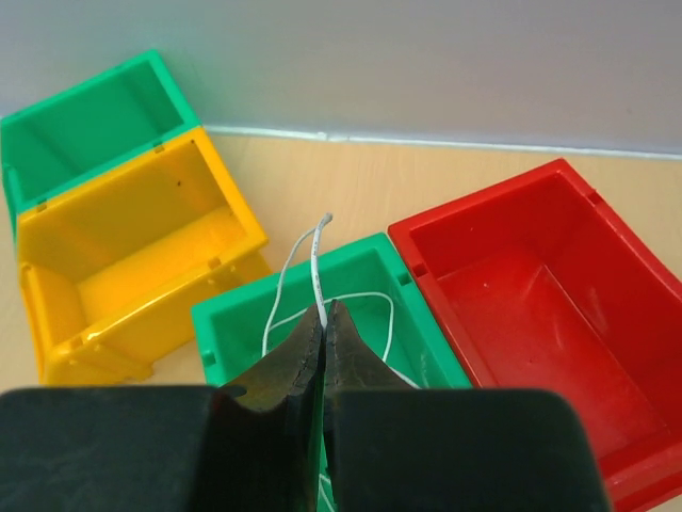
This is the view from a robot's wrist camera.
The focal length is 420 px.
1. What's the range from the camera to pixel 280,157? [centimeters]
~39.4 centimeters
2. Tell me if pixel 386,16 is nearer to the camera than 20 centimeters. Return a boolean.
False
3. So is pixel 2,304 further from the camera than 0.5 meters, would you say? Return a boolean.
False
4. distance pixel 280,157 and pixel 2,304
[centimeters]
~26.7 centimeters
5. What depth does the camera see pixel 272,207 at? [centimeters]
~36.5 centimeters
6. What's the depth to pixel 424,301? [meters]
~0.218 meters
